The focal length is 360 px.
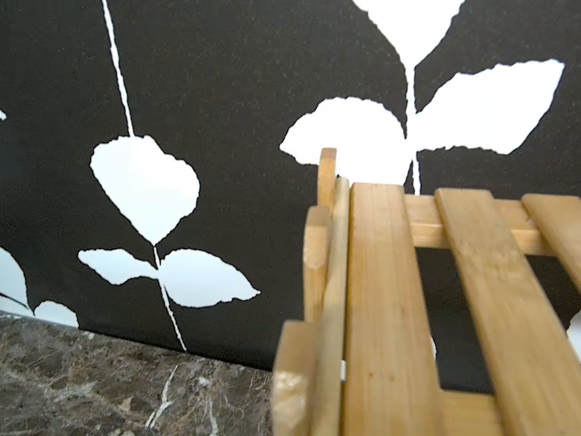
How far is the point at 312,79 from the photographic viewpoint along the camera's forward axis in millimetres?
245

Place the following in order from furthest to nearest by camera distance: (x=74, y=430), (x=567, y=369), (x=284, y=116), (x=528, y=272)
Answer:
(x=74, y=430)
(x=284, y=116)
(x=528, y=272)
(x=567, y=369)

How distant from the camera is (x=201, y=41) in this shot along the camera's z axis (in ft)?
0.825

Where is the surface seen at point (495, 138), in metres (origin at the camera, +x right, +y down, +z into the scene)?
(0.131, -0.046, 0.234)

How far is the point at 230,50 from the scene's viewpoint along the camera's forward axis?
24.9 cm

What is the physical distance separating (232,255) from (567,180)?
26.2cm

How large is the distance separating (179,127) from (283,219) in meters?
0.104

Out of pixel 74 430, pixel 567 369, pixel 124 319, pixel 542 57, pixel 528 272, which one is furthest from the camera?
pixel 124 319

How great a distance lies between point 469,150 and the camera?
0.241 m

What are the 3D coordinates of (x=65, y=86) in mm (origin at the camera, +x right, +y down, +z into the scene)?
(-172, -92, 295)

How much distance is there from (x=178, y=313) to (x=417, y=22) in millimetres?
338

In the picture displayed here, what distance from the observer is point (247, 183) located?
0.297 metres

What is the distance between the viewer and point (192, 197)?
317 millimetres

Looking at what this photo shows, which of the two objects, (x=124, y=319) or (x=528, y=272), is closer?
(x=528, y=272)

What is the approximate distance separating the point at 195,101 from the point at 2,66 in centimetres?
16.0

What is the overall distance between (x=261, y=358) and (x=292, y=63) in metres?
0.292

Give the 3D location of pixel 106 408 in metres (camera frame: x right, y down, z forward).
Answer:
(-0.190, 0.185, 0.365)

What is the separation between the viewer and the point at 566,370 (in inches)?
2.77

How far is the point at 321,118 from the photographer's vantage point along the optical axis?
256 millimetres

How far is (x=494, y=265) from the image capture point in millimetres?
100

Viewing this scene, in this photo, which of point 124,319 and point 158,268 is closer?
point 158,268
